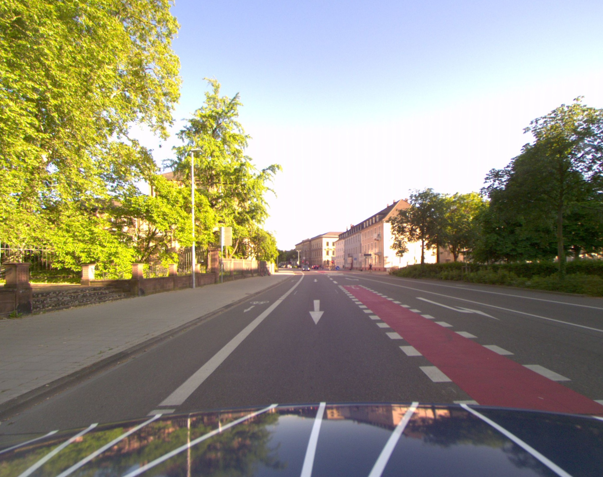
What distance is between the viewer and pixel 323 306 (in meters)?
10.6

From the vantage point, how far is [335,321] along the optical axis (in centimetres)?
769

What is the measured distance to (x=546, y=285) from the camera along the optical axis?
14.0 m

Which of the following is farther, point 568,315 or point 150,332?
point 568,315

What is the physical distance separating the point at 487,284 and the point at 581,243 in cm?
1156

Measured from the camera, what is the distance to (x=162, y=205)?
16984 mm

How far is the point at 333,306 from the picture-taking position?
10.4 metres

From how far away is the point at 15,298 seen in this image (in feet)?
25.9

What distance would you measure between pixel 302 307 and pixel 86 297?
8.26m

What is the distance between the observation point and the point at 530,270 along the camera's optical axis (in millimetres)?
21597

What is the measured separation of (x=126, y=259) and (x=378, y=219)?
5821 cm

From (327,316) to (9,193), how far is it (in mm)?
25412

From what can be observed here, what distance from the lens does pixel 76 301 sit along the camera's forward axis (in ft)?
34.6

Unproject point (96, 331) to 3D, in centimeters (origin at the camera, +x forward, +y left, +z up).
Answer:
(688, 494, -227)

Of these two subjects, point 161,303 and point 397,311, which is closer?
point 397,311

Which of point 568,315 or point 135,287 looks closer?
point 568,315

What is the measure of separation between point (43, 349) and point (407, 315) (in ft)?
28.8

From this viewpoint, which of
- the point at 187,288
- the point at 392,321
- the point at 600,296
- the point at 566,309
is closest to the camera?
the point at 392,321

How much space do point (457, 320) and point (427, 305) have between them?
294 cm

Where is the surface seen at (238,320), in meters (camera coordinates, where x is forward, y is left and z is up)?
(8.29, 1.90, -2.52)

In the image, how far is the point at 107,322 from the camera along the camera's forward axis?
7.78 meters

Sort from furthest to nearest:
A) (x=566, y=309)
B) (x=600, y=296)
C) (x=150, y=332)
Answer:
(x=600, y=296) > (x=566, y=309) > (x=150, y=332)

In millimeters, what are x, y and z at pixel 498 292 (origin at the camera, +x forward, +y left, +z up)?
(14475, -11236, -3060)
